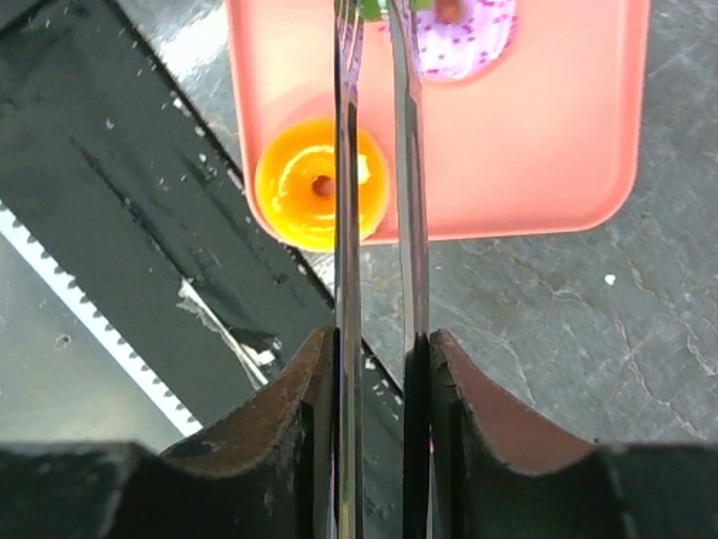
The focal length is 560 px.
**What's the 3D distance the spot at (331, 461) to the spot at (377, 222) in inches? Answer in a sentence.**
Measured in 3D, the distance from the spot at (331, 461) to the spot at (377, 222) is 7.7 inches.

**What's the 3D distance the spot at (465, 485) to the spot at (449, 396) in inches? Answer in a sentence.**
Measured in 3D, the distance from the spot at (465, 485) to the spot at (449, 396) is 1.0 inches.

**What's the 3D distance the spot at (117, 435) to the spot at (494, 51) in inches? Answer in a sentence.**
Measured in 3D, the distance from the spot at (117, 435) to the spot at (494, 51) is 12.6 inches.

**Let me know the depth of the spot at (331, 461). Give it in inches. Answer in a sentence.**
The scene depth at the spot at (331, 461) is 4.6 inches.

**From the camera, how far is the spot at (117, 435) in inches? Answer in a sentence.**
Seen from the camera, the spot at (117, 435) lies at a depth of 14.2 inches.

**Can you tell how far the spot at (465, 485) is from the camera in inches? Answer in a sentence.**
Relative to the camera, the spot at (465, 485) sits at a depth of 2.9 inches.

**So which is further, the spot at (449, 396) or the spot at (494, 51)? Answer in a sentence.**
Looking at the spot at (449, 396) and the spot at (494, 51), the one further back is the spot at (494, 51).

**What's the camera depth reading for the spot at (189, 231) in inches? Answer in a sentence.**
The range from the camera to the spot at (189, 231) is 12.9 inches.

